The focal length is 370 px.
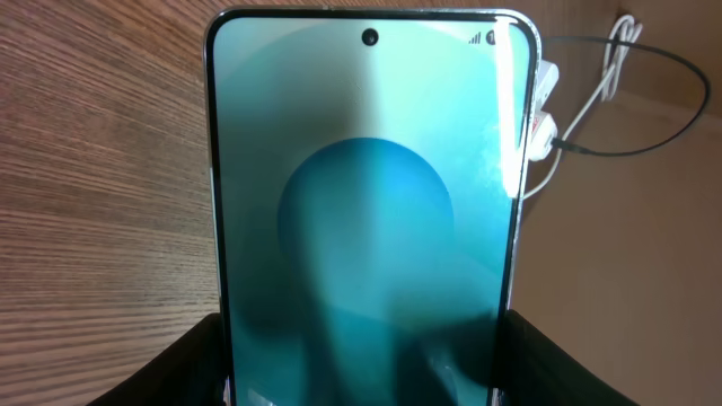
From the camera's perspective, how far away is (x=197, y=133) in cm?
17.1

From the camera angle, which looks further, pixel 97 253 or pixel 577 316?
pixel 577 316

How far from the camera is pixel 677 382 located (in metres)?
0.61

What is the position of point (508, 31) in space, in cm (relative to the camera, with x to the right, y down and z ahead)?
(2.8, -3.4, 7.0)

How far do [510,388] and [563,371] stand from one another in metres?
0.02

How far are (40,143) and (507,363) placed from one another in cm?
16.6

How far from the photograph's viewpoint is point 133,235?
0.17m

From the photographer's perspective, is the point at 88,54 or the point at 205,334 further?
the point at 88,54

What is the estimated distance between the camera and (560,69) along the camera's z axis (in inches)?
19.15

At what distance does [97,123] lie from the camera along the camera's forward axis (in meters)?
0.14

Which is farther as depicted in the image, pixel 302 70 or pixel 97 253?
pixel 97 253

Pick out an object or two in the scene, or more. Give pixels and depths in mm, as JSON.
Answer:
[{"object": "phone", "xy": [361, 193], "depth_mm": 76}]

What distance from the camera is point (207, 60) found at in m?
0.07

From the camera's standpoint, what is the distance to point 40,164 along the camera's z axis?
133 mm

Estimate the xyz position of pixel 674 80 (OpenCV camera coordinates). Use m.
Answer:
(0.548, -0.217, 0.635)

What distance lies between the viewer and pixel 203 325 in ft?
0.27

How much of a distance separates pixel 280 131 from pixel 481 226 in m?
0.05

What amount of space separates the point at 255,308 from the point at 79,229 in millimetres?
122
